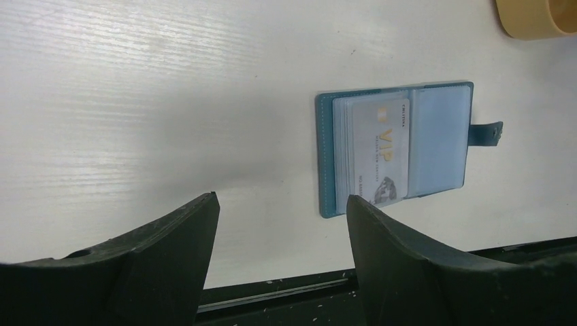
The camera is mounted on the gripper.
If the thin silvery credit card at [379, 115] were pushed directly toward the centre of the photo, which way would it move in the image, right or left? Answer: left
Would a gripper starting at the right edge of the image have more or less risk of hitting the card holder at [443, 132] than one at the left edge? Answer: more
